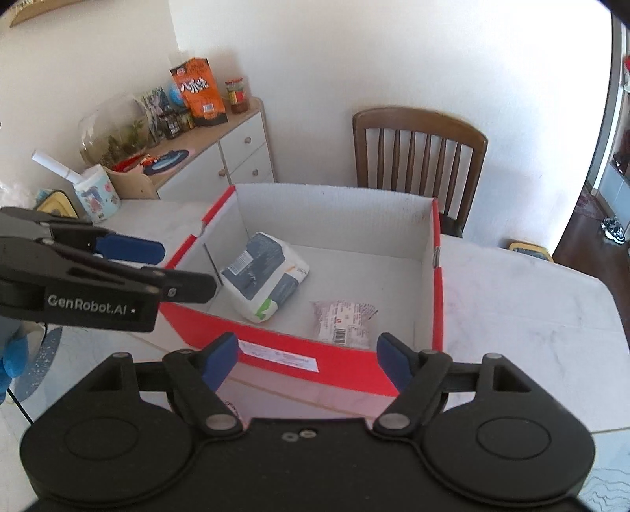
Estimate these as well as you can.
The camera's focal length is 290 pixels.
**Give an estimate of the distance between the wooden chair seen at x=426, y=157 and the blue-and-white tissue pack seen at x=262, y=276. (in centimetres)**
~80.1 centimetres

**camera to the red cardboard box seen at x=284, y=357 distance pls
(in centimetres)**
It's about 25.8 centimetres away.

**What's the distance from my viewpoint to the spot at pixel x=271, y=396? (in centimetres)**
The depth is 29.2 centimetres.

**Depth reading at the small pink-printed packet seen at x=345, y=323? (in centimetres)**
Close to 29.2 centimetres.

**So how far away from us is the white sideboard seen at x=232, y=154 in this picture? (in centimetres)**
Roughly 88.9 centimetres.

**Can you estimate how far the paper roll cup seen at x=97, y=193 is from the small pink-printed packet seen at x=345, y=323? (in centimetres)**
64.9 centimetres

